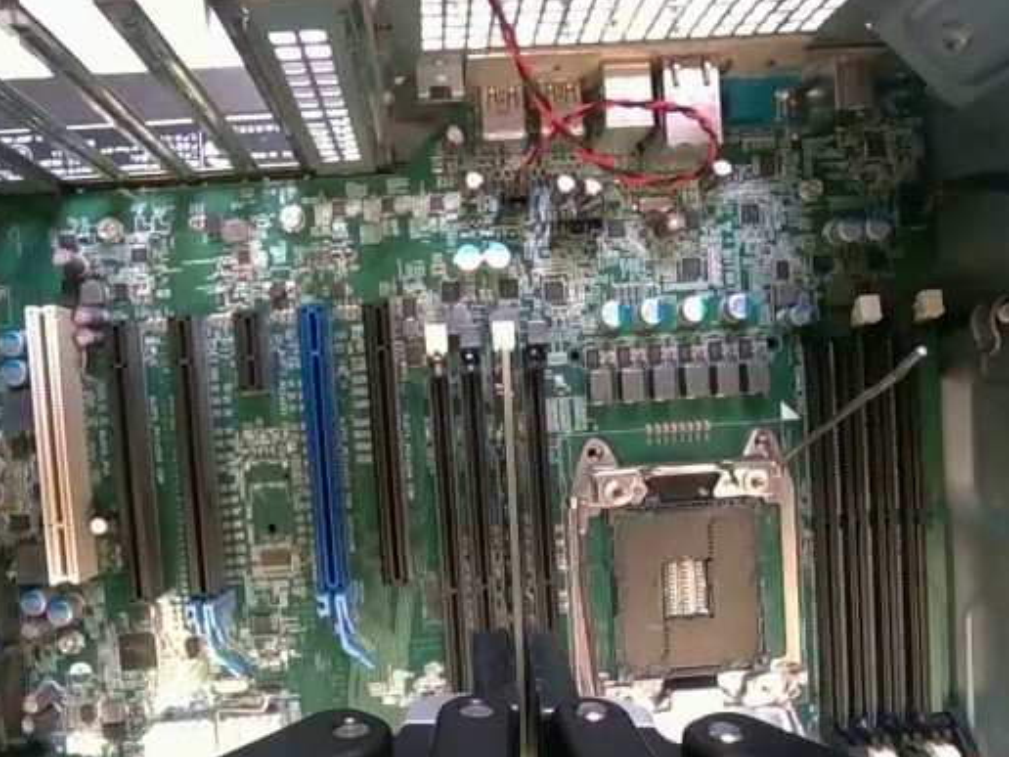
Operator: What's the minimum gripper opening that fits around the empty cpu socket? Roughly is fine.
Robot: 48 mm.
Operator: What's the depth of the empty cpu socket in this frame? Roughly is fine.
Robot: 258 mm.
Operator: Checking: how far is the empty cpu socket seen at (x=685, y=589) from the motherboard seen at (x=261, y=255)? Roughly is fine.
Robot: 179 mm.
